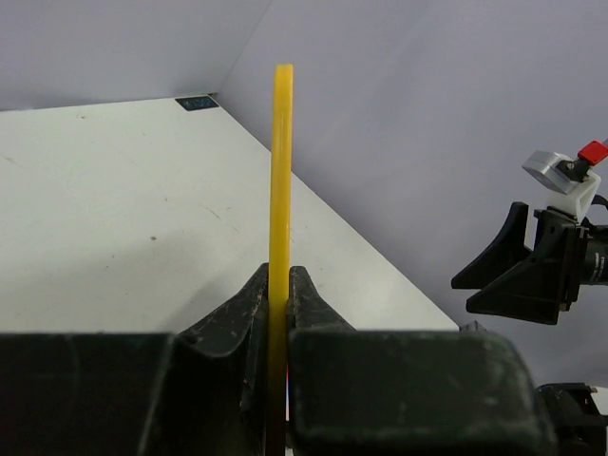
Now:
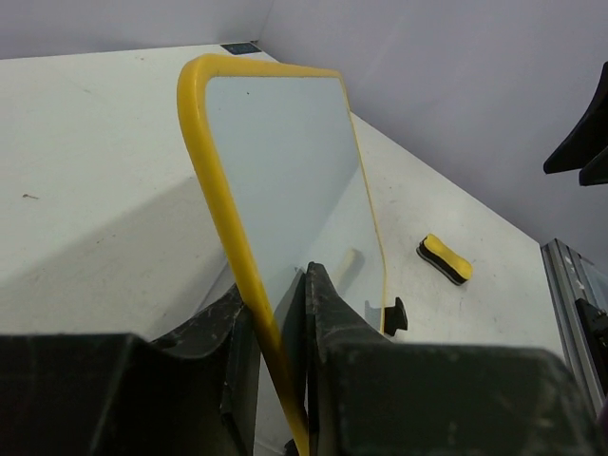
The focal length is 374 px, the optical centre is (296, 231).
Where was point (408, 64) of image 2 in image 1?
[356, 143]
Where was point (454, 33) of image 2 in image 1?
[400, 124]
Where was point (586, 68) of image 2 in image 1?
[509, 177]
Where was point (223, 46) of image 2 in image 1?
[178, 100]
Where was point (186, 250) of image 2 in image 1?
hidden
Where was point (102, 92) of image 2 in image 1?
[25, 160]
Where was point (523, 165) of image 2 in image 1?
[452, 252]
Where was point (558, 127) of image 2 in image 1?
[483, 224]
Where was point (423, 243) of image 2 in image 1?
hidden
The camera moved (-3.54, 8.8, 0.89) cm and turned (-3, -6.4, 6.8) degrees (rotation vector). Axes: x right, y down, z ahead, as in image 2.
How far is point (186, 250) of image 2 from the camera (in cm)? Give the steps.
Same point in image 1: hidden, so can't triangulate
Estimated depth ≈ 31.0 cm
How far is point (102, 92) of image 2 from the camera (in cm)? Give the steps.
Same point in image 1: (25, 160)
Lens distortion: small
With the camera's turn undone = (25, 160) rotated by (3, 6.4, -6.8) degrees = (75, 174)
Disparity in y = 174 - 92 = 82 px
Pixels from centre = 174 - 231 = -57 px
Depth = (focal length * move down - pixels from centre * move ahead) / disparity = (374 * 8.8 - (-57) * 0.89) / 82 = (3291.2 - (-50.73)) / 82 = 3341.93 / 82 = 40.8 cm
